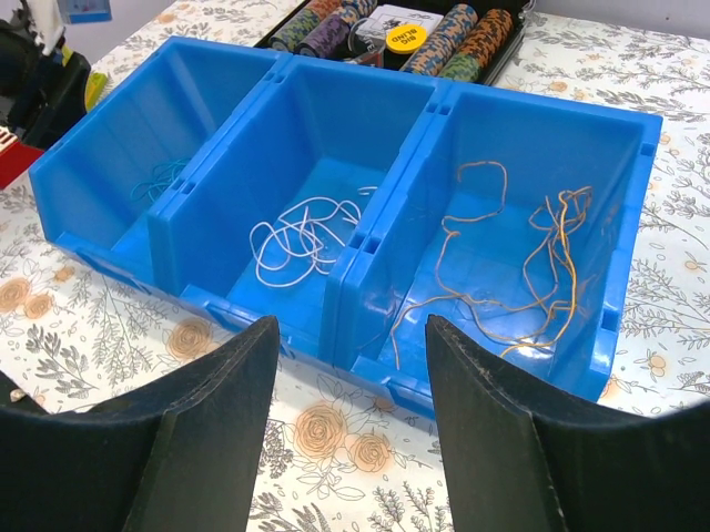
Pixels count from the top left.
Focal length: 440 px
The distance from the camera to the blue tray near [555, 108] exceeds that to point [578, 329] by 49 mm.
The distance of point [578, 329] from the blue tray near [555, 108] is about 164 mm.
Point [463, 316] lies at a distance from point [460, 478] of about 267 mm.
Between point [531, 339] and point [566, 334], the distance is 35 mm.
